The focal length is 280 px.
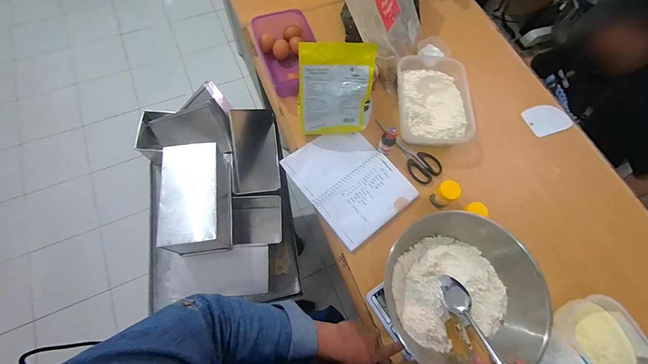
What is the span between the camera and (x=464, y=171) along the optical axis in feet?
2.203

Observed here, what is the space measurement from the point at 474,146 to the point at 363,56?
0.373m

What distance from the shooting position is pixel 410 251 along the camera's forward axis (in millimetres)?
529

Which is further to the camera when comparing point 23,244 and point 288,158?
point 23,244

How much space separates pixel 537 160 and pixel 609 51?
0.476 metres

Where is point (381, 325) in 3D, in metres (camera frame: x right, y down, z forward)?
(0.113, 0.284, 0.546)

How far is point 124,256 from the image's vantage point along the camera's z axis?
1.309m

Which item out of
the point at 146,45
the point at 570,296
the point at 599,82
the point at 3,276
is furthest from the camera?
the point at 146,45

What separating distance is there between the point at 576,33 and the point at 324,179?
1137mm

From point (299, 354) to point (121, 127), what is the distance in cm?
164.8

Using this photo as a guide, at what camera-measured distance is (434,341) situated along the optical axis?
0.478 metres

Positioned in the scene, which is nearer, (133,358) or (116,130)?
(133,358)

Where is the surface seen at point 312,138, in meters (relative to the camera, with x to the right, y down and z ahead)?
(-0.028, -0.109, 0.698)

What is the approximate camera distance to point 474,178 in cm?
66.5

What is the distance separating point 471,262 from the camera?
51.2 centimetres

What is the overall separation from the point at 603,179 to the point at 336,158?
0.646m

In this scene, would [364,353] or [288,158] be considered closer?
[364,353]

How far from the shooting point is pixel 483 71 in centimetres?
76.7

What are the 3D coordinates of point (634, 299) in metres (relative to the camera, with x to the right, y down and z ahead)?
(0.635, 0.241, 0.563)

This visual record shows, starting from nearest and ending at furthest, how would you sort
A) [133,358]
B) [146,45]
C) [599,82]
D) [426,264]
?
[133,358]
[426,264]
[599,82]
[146,45]

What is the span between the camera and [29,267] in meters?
1.219

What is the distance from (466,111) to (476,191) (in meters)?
0.195

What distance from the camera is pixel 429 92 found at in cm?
73.9
